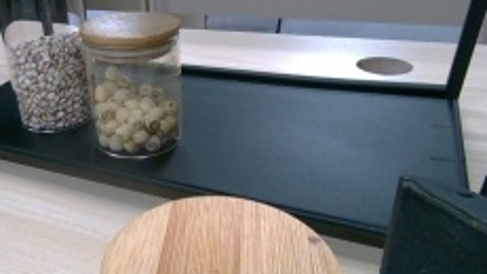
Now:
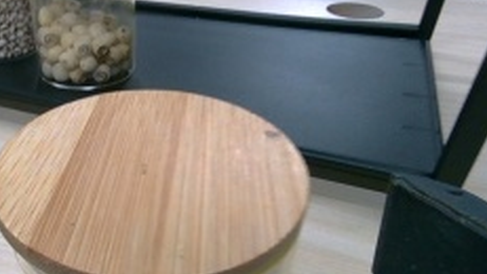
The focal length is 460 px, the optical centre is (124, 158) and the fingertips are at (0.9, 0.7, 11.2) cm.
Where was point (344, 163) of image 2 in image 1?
[378, 231]
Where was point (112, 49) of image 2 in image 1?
[162, 122]
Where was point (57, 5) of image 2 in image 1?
[111, 82]
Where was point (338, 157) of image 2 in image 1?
[372, 225]
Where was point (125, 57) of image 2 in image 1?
[173, 128]
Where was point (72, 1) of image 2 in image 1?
[123, 77]
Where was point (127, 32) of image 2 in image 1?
[174, 106]
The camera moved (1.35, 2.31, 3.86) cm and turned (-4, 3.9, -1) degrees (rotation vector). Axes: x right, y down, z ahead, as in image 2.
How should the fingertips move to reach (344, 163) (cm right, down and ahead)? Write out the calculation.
Same point in image 1: (378, 231)
Lens distortion: small
With the camera's turn undone = (378, 231) rotated by (4, -3.9, 1) degrees = (336, 200)
Disparity in y = 200 - 163 = 37 px
Pixels from centre = 200 - 158 = 42 px
Depth = (focal length · move down - pixels from centre · move ahead) / disparity = (460 · 2.31 - 42 · 3.86) / 37 = (1062.6 - 162.12) / 37 = 900.48 / 37 = 24.3 cm
Right of the camera = (x - centre x) · depth / focal length = (344 - 124) · 24.3 / 460 = 11.6 cm
Down from the camera = (y - centre y) · depth / focal length = (163 - 158) · 24.3 / 460 = 0.3 cm
From the fingertips = (right, down, depth) - fingertips = (11.6, 0.3, 24.3) - (0.9, 0.7, 11.2) = (10.7, -0.4, 13.1) cm
Is that point where the fingertips would close? no
